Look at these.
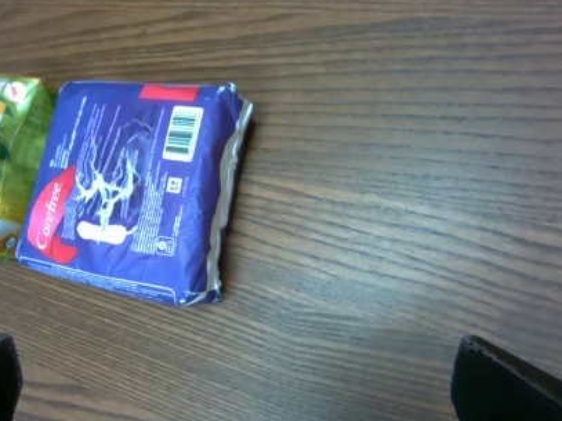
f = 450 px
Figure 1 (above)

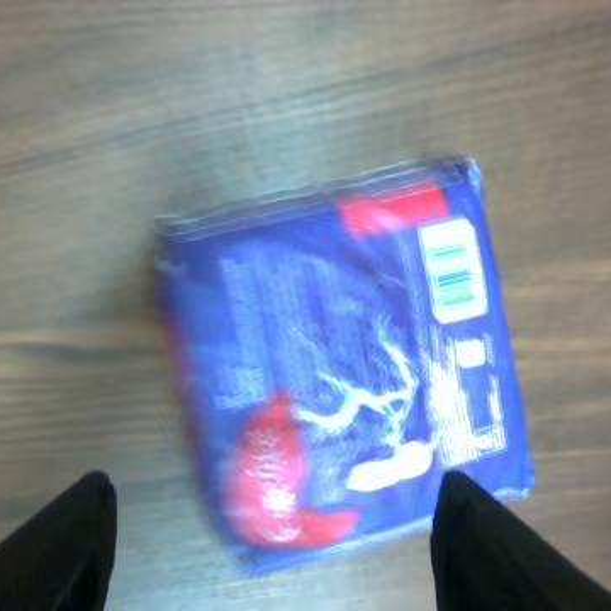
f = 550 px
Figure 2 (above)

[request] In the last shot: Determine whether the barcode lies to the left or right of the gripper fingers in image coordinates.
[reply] right
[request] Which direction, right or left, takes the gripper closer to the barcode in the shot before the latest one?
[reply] left
